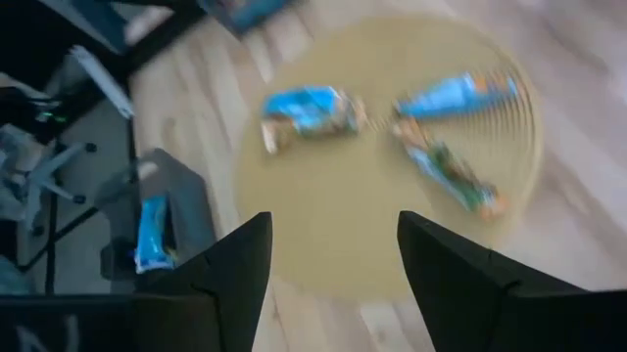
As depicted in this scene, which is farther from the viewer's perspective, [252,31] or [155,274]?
[252,31]

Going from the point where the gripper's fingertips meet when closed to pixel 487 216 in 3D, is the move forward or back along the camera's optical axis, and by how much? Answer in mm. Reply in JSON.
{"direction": "forward", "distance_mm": 183}

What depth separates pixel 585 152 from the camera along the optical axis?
28.1 cm

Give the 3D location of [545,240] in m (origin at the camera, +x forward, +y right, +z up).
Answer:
(0.272, 0.201, -0.058)

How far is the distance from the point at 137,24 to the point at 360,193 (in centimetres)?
70.3

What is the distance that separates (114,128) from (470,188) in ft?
2.132

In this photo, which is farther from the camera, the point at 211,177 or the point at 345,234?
the point at 211,177

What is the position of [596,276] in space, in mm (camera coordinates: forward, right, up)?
(250, 225, -82)

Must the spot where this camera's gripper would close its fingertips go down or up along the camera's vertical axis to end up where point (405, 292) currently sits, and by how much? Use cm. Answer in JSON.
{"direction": "down", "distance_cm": 9.6}

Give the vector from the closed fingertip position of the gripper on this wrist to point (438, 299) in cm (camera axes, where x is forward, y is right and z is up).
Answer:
(-2.8, 2.2, -1.4)

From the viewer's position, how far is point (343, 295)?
12.89 inches

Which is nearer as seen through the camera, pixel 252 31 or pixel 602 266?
pixel 602 266

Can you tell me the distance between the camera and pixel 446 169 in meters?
0.309

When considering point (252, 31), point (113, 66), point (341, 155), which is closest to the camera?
point (341, 155)

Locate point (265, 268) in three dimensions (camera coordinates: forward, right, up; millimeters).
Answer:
(94, -14, -28)

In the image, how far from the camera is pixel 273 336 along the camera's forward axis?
0.345 meters

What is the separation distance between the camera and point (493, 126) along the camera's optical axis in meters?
0.322

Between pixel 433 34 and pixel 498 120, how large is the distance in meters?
0.143

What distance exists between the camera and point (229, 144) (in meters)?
0.478

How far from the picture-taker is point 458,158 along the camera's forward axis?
12.80 inches

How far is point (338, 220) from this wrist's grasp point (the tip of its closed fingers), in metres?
0.253

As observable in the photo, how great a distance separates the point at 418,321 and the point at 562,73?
0.279 m

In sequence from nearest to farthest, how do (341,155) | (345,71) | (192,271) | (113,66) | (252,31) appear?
1. (192,271)
2. (341,155)
3. (345,71)
4. (252,31)
5. (113,66)

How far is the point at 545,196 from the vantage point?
0.928 ft

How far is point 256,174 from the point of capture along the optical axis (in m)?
0.434

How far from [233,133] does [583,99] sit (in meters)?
0.418

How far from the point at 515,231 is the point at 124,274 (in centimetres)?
46.1
